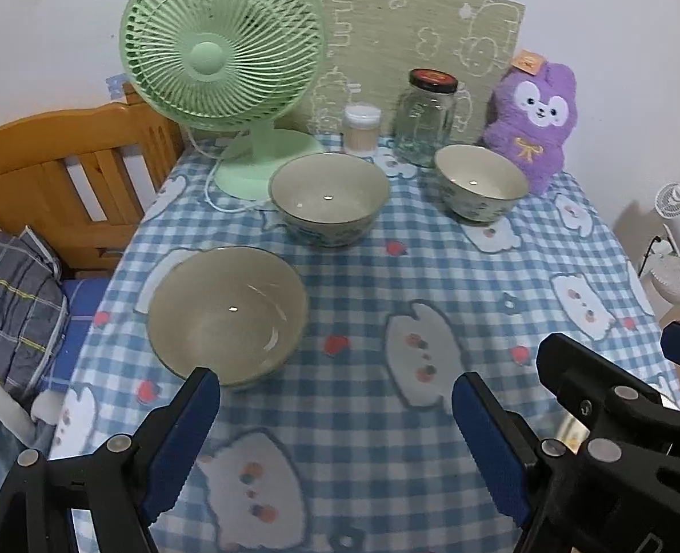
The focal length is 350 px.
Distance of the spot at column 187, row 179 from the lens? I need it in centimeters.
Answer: approximately 47.8 cm
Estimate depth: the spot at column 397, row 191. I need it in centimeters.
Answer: approximately 46.4 cm
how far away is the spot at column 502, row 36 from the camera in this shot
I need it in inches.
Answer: approximately 16.2 in
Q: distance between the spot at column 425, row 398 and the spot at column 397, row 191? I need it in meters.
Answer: approximately 0.283 m
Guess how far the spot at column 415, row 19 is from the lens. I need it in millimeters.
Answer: approximately 408 mm
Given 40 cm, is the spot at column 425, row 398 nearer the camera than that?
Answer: yes
